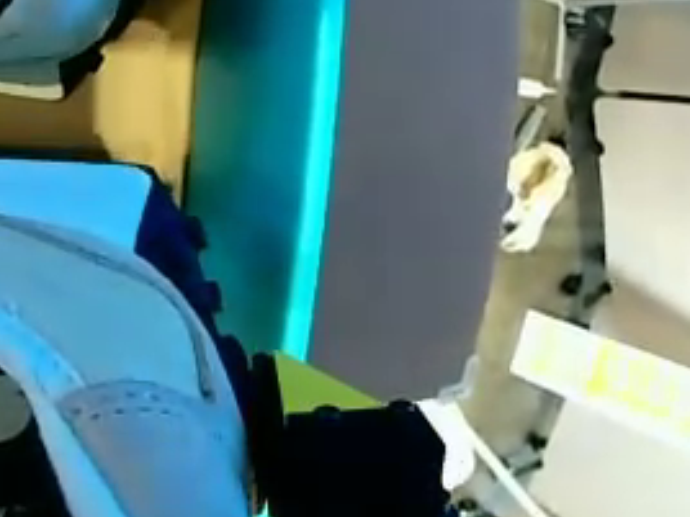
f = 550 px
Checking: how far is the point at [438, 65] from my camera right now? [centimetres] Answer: I'd say 34.0 centimetres.
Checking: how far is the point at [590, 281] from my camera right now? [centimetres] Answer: I'd say 172.7 centimetres.
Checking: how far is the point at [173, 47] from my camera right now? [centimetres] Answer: I'd say 24.9 centimetres.
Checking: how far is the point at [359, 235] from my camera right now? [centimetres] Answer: I'd say 34.5 centimetres.
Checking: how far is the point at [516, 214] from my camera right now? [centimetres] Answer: I'd say 133.1 centimetres.
